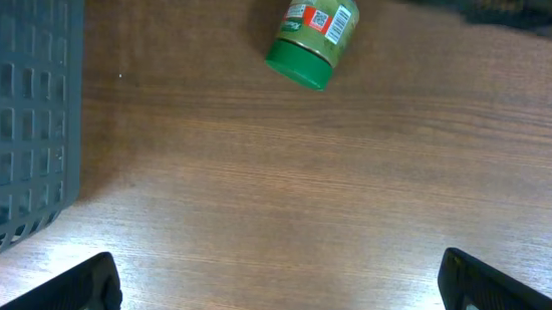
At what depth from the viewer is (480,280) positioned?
0.079 m

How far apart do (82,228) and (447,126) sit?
1.458ft

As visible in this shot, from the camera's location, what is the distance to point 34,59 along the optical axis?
29.4 cm

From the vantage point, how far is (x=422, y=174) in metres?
0.360

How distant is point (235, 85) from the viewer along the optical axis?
14.63 inches

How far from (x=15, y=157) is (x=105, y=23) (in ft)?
0.611

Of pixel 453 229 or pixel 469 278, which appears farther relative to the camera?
pixel 453 229

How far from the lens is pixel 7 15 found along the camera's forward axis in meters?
0.257

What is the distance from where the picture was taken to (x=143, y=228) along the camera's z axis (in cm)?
39.4

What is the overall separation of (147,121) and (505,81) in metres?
0.403

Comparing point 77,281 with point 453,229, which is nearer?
point 77,281

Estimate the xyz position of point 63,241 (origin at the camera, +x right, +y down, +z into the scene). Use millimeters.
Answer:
(-263, 107, 404)

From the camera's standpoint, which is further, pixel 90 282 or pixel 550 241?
pixel 550 241

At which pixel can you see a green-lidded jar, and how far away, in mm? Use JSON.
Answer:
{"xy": [312, 33], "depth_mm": 293}

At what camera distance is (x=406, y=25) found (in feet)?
1.149

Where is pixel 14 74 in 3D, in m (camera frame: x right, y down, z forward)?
(-0.216, -0.066, 0.269)

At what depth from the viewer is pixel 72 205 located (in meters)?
0.399

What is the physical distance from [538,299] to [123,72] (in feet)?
1.349
